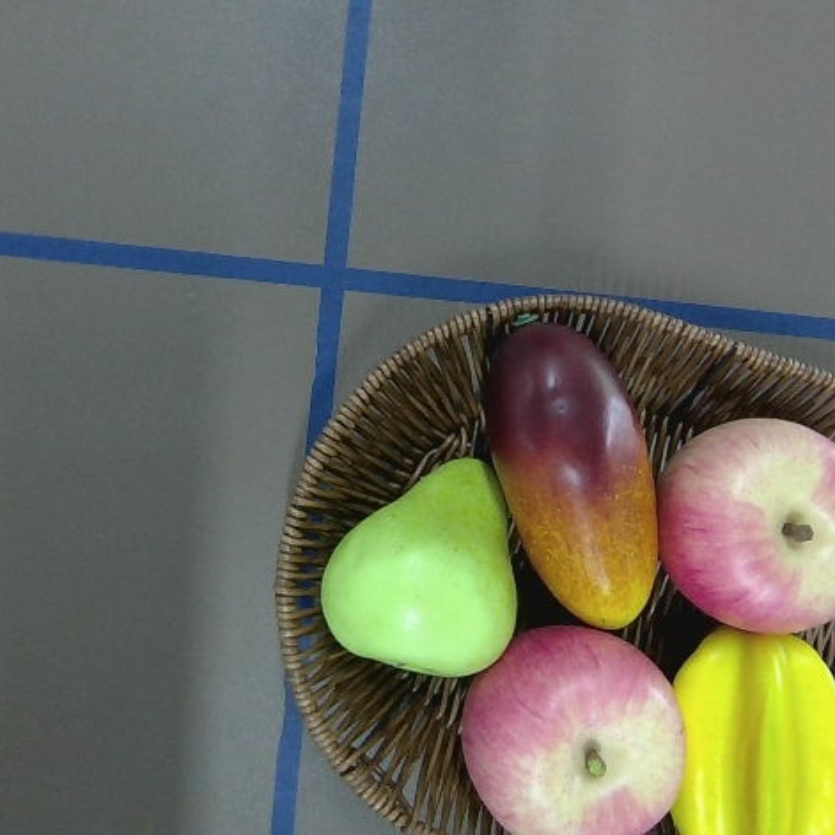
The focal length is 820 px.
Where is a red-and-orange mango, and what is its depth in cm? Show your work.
Location: (575, 472)
Edges: (525, 324), (629, 622)
Apparent size = sqrt((629 - 525)**2 + (622 - 324)**2) = 316 px
Real size ~ 12.2 cm
Depth = focal length * real size / apparent size = 820 * 12.2 / 316 = 31.7 cm
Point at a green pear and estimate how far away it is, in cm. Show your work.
Location: (424, 578)
Edges: (322, 584), (508, 562)
Apparent size = sqrt((508 - 322)**2 + (584 - 562)**2) = 187 px
Real size ~ 7.1 cm
Depth = focal length * real size / apparent size = 820 * 7.1 / 187 = 31.1 cm
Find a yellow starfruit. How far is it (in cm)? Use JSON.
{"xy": [764, 740], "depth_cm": 31.2}
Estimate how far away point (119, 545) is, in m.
0.356
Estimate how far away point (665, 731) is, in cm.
30.0
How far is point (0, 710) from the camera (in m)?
0.352
